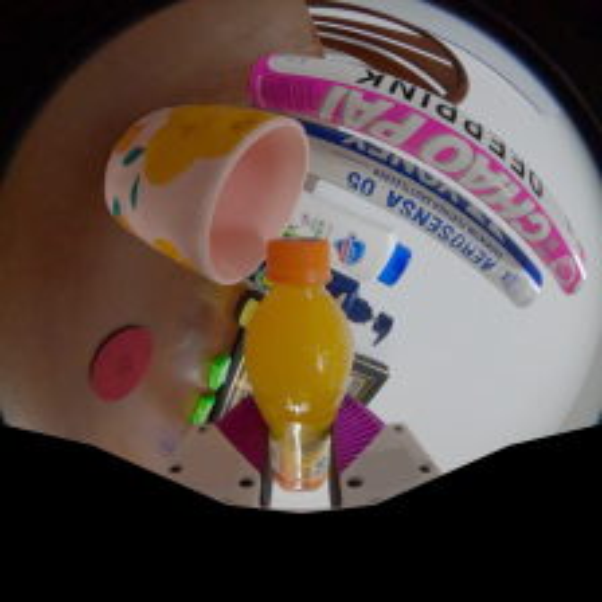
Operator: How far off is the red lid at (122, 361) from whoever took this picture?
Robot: about 17.2 cm
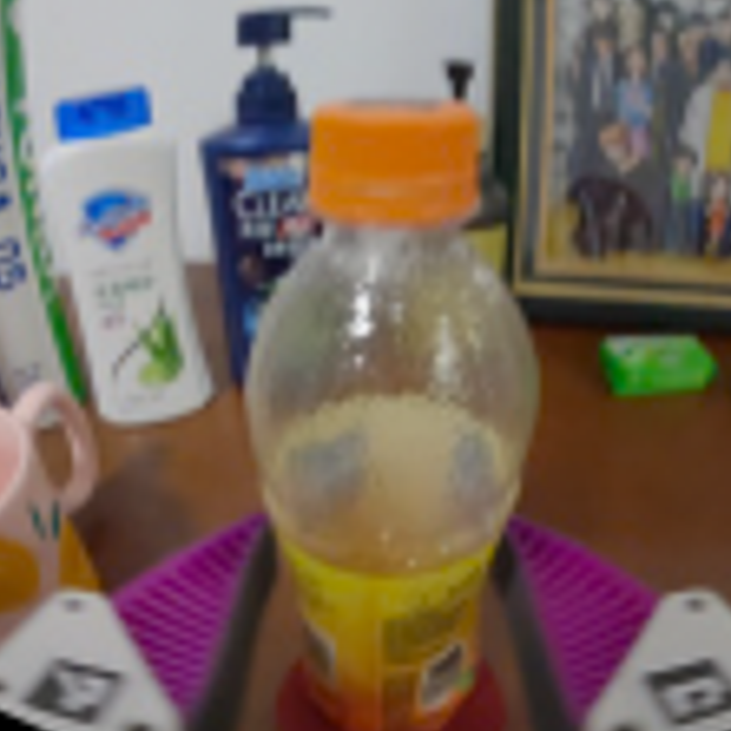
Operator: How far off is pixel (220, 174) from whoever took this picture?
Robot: about 30.1 cm
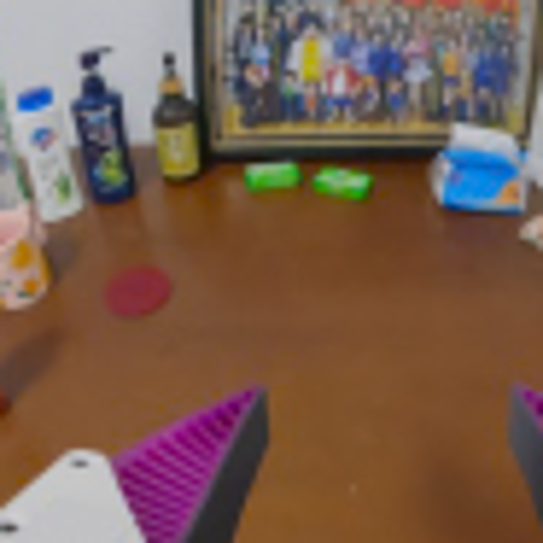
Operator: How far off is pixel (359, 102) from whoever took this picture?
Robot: about 81.4 cm
